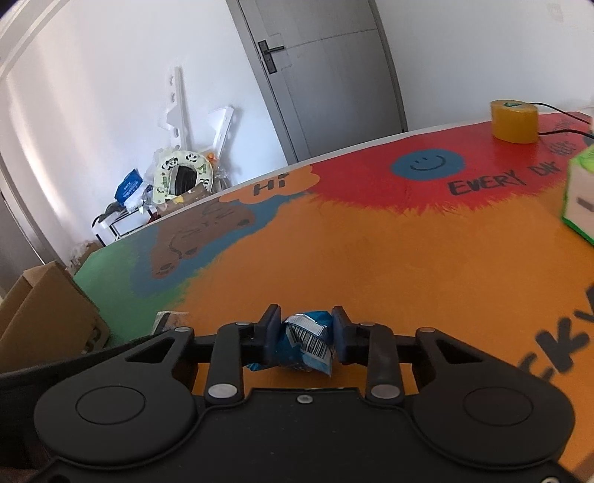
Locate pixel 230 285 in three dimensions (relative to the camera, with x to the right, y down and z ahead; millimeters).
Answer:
(-69, 37, 247)

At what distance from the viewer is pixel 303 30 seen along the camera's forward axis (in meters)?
1.349

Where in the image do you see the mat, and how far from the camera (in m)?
(370,261), 0.216 m

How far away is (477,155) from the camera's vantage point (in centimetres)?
29.5

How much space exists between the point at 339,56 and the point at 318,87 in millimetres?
259

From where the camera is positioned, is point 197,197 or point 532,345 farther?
point 197,197

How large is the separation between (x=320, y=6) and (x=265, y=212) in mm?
1718

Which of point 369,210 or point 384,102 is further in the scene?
point 384,102

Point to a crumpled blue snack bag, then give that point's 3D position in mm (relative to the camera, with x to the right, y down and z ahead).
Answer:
(304, 342), at (0, 44, 120)

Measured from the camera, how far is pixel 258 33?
1.334 meters

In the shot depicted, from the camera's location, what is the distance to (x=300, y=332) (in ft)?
0.398

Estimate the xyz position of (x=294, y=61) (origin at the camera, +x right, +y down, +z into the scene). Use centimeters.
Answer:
(-6.6, -115.3, 147.4)

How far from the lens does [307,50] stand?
143.2cm

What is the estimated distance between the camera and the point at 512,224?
18.9cm

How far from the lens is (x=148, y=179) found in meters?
1.512

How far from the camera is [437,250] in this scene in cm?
19.9

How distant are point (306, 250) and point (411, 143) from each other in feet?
0.839

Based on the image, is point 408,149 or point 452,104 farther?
point 452,104

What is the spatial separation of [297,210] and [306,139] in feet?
5.307
